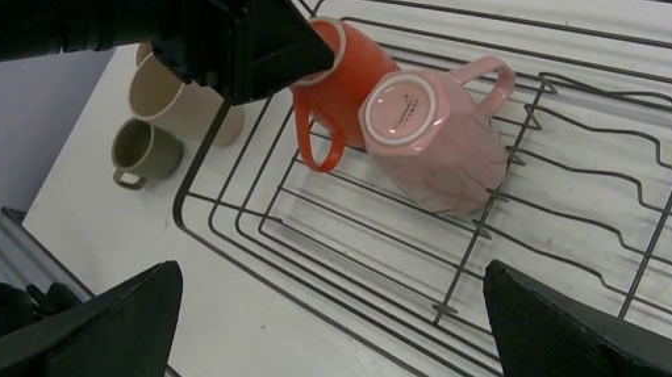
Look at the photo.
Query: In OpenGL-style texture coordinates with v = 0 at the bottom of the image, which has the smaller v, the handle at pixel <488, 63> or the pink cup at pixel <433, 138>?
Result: the pink cup
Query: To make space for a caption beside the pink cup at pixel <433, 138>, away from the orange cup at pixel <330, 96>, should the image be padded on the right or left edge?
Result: right
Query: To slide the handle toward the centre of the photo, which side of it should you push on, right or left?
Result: right
